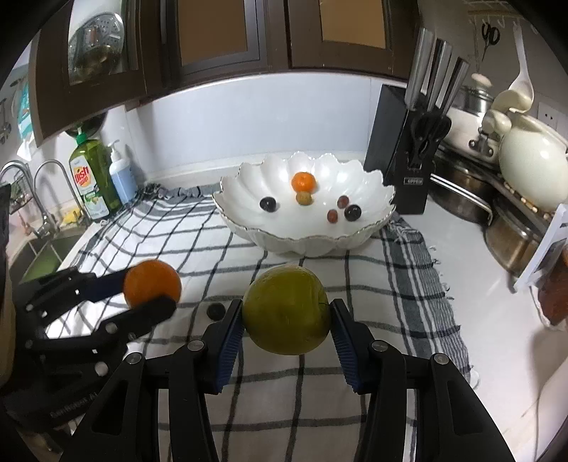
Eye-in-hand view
> Depth check: which is nearer the camera, the small dark fruit near (x=216, y=311) or the brownish nut-like fruit near (x=304, y=198)? Use a full sentence.
Of the two, the small dark fruit near (x=216, y=311) and the brownish nut-like fruit near (x=304, y=198), the one nearest the camera is the small dark fruit.
> Tell me the distance between the orange near (x=153, y=283) and the pump bottle near (x=123, y=177). Use a full sentence.
Measured in 3D, the distance from the orange near (x=153, y=283) to the pump bottle near (x=123, y=177) is 47.3 cm.
> width of the green fruit near (x=287, y=308)? Use a full sentence.
From the image, the width of the green fruit near (x=287, y=308) is estimated at 4.4 cm.
> The knife block near (x=398, y=170) or the white scalloped bowl near (x=355, y=170): which one is nearer the camera? Use a full sentence.
Of the two, the knife block near (x=398, y=170) and the white scalloped bowl near (x=355, y=170), the one nearest the camera is the knife block.
